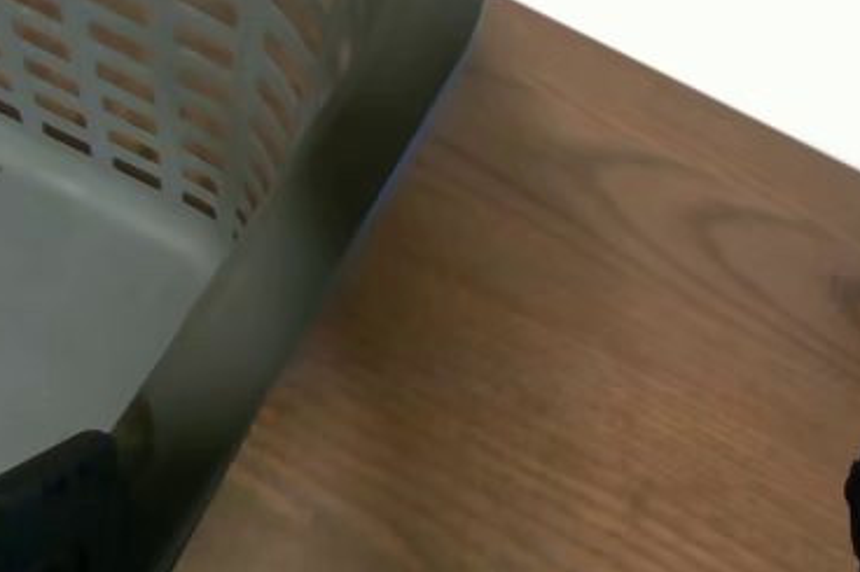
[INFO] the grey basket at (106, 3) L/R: Left.
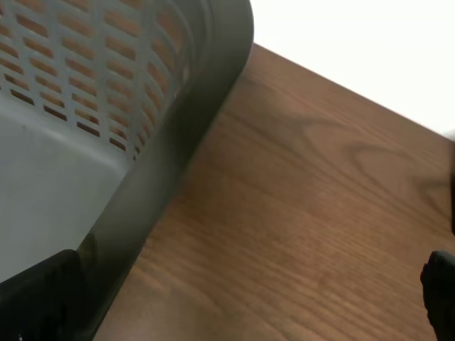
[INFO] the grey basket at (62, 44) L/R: Left.
